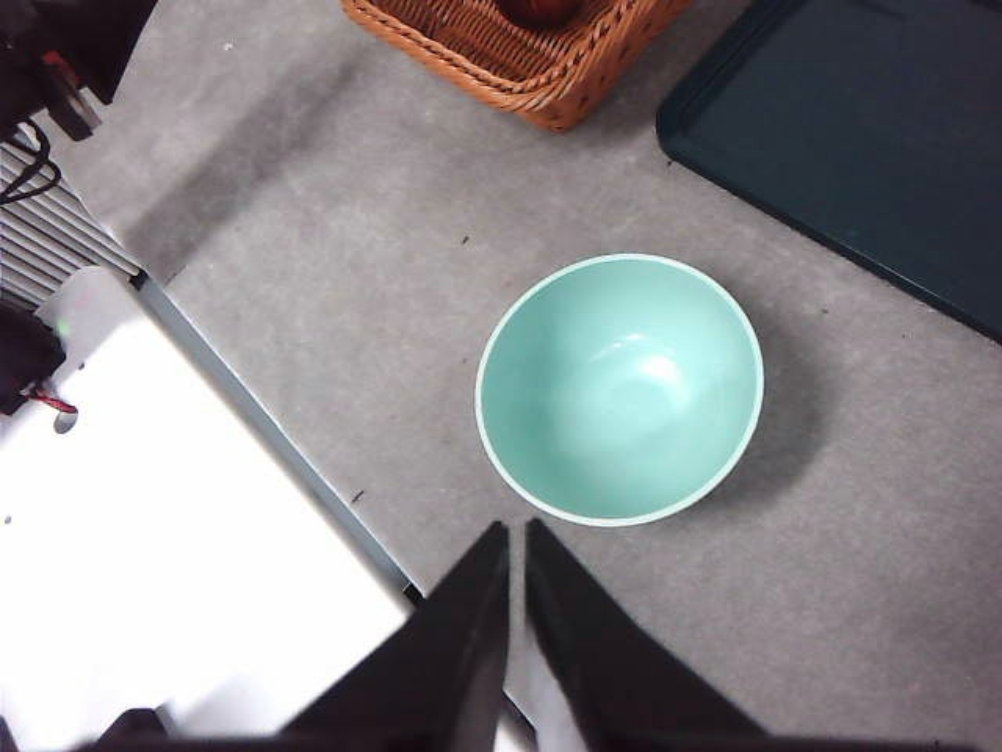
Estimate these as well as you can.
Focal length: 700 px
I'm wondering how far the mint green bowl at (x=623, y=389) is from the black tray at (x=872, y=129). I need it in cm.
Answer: 17.8cm
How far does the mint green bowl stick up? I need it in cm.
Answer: 3.9cm
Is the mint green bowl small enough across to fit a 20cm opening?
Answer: yes
